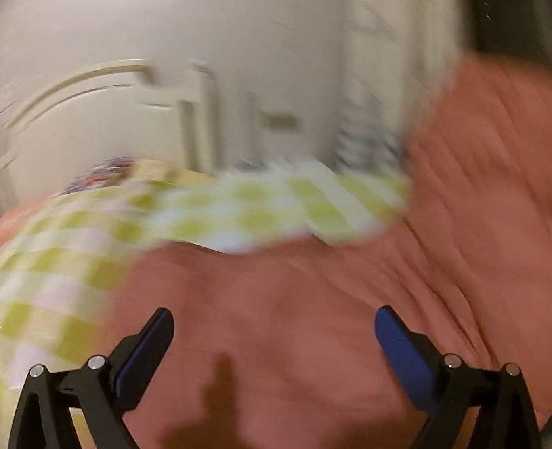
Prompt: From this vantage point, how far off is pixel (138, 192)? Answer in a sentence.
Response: The camera is 49.1 cm from pixel (138, 192).

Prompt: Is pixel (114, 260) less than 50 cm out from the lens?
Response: Yes

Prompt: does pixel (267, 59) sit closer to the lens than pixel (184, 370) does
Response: No

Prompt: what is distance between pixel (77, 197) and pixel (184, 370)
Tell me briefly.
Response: About 49.4 cm, straight-line.

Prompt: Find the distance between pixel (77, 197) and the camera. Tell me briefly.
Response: Looks like 42.8 cm.

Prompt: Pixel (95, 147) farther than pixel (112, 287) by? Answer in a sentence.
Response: Depth difference is 76.1 cm.

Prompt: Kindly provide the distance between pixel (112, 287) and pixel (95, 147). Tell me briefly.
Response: Around 117.3 cm.

